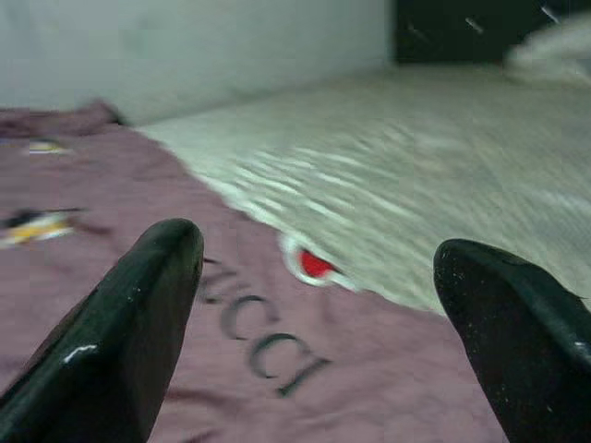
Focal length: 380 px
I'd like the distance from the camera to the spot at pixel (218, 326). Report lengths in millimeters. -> 302
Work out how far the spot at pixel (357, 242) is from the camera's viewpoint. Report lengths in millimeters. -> 449
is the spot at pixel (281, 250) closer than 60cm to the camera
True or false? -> True.
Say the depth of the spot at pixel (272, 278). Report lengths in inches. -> 13.8
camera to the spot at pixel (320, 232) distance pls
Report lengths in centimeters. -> 48.1
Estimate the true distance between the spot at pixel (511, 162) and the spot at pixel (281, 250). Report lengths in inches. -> 17.2
